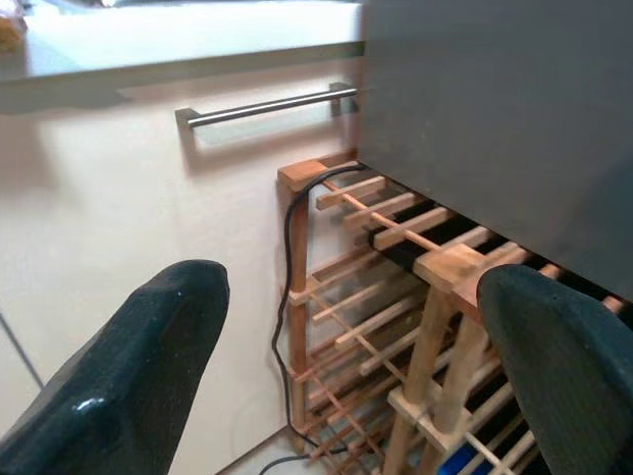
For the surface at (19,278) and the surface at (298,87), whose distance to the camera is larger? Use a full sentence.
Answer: Measured from the camera, the farther of the surface at (19,278) and the surface at (298,87) is the surface at (298,87).
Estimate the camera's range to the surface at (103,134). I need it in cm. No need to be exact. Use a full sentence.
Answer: The depth of the surface at (103,134) is 33 cm.
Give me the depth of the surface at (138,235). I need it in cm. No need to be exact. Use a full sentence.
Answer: The photo places the surface at (138,235) at a depth of 40 cm.
